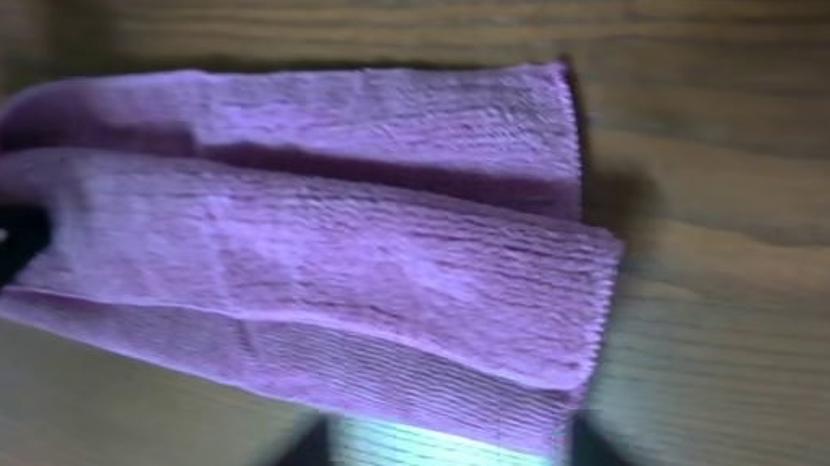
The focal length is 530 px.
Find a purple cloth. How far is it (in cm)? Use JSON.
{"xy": [324, 249], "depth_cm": 19.1}
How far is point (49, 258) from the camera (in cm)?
24.1
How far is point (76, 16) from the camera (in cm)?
22.5
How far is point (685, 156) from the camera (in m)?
0.16
